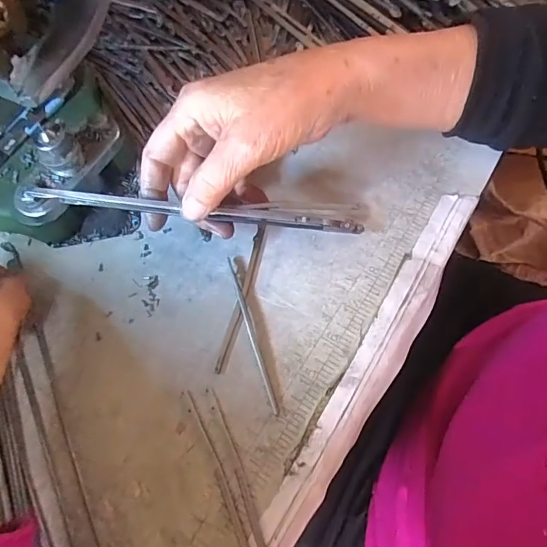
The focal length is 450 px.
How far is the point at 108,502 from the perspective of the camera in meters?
0.23

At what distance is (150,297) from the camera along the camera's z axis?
0.905 ft

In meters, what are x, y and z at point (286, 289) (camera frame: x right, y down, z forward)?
(0.008, 0.010, 0.276)

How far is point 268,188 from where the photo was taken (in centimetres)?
30.5

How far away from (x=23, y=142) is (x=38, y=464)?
19.6 cm

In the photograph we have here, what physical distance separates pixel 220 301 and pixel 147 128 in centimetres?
14.5

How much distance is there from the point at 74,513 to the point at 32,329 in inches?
4.22

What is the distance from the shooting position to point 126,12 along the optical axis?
1.160 ft

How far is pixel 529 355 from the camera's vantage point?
0.25m

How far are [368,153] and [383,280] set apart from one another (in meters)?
0.10

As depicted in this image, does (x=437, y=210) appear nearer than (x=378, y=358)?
No

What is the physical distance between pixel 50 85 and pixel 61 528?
0.747 feet

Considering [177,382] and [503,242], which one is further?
[503,242]

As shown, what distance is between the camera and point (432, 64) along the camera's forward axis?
9.65 inches

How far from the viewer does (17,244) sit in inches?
11.48

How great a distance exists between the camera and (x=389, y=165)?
0.31 meters

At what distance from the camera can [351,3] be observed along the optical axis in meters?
0.34

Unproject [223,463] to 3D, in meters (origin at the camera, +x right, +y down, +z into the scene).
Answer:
(-0.027, 0.102, 0.240)

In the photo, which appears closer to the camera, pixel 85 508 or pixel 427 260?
pixel 85 508

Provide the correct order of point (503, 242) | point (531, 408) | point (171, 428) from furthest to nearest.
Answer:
point (503, 242) > point (171, 428) > point (531, 408)

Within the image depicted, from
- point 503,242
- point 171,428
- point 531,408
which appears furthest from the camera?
point 503,242

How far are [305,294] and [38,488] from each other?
180 millimetres

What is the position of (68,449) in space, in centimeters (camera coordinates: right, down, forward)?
(-11.3, 9.7, 24.6)
